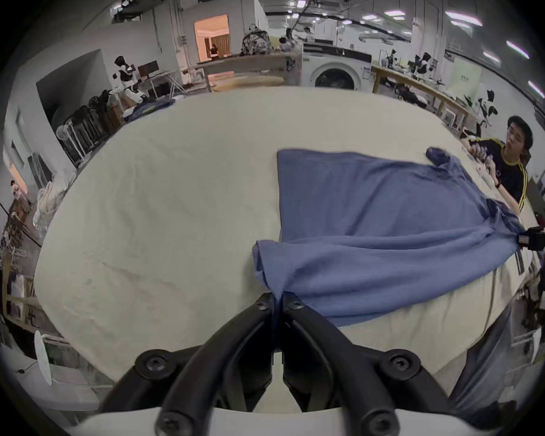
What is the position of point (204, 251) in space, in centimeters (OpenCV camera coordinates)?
(-9.5, 4.7, 22.5)

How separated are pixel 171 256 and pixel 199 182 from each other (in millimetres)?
146

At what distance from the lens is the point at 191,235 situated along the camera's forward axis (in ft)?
0.782

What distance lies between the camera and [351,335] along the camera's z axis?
5.58 inches

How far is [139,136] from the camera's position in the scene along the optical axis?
46.7cm

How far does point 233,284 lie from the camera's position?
201 millimetres

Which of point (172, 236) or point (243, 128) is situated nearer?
point (172, 236)

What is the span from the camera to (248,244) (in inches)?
9.05

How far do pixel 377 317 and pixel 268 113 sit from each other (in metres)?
0.569

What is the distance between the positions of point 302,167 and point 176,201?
9.37 inches

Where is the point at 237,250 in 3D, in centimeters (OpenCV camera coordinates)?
(-4.8, 4.3, 22.6)

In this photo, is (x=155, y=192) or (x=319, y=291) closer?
(x=319, y=291)

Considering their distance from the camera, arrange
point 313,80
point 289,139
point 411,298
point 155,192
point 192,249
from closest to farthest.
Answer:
point 411,298 < point 192,249 < point 155,192 < point 289,139 < point 313,80

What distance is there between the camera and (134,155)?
38.5 centimetres

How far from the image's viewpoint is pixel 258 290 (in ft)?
0.648

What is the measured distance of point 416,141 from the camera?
1.338 ft

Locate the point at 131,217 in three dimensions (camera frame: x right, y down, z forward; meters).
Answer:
(-0.271, -0.001, 0.257)

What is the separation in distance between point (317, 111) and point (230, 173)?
40.1 cm

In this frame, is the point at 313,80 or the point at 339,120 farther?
the point at 313,80

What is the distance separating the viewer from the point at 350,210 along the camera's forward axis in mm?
241

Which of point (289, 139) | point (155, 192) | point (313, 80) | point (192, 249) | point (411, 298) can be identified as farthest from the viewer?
point (313, 80)

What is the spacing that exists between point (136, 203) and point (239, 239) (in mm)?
242

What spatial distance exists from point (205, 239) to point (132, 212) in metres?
0.186
